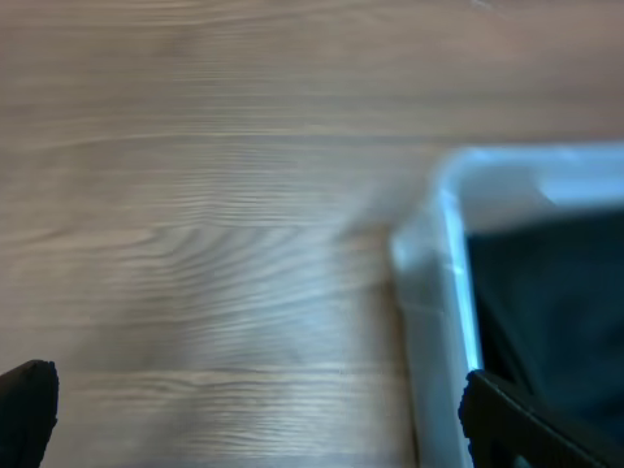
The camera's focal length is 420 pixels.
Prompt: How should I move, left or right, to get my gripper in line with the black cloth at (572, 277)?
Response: right

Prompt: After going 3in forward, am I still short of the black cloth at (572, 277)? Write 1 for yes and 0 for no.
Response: 1

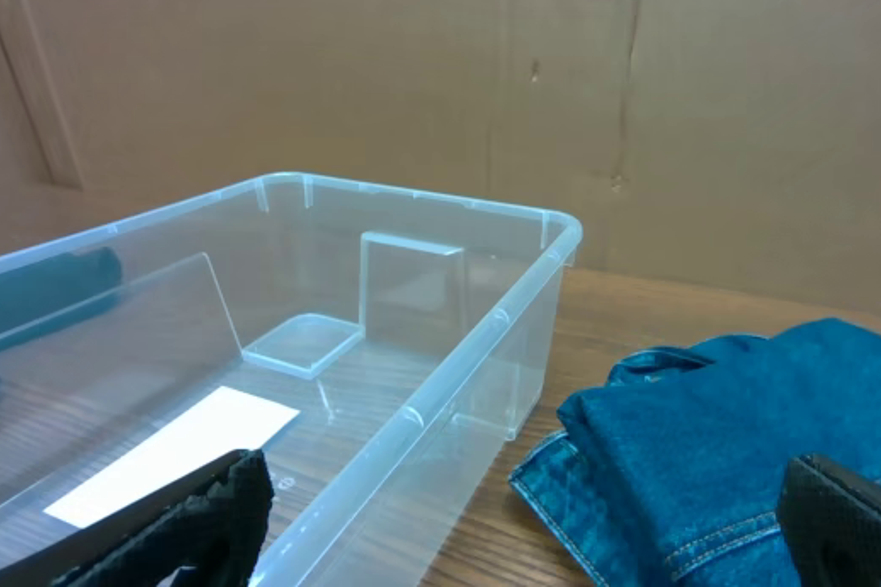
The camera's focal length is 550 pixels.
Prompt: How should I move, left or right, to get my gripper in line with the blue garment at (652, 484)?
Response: right

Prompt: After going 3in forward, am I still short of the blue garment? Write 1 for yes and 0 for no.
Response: 1

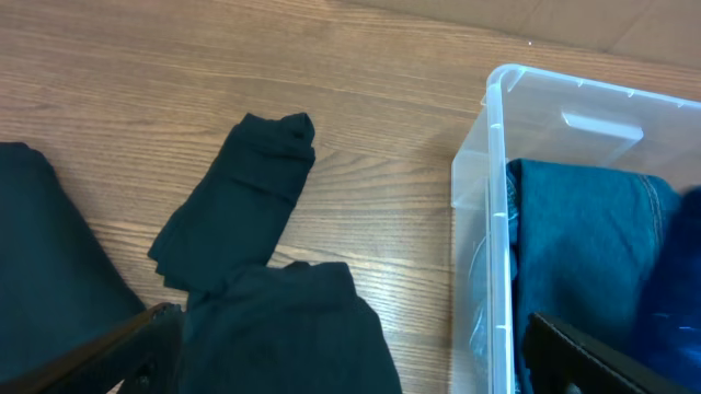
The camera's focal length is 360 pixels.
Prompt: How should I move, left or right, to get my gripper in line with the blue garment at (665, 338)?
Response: right

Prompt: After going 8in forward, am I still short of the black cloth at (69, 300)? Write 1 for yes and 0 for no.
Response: 0

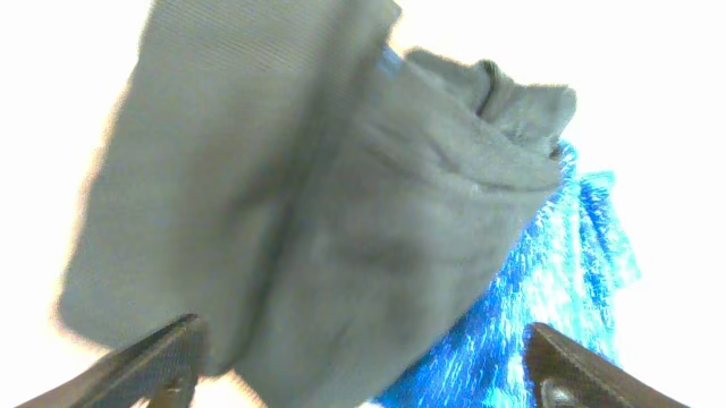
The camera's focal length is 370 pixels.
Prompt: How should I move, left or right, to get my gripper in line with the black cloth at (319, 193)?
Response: left

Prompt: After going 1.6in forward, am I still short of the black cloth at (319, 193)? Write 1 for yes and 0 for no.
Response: 1

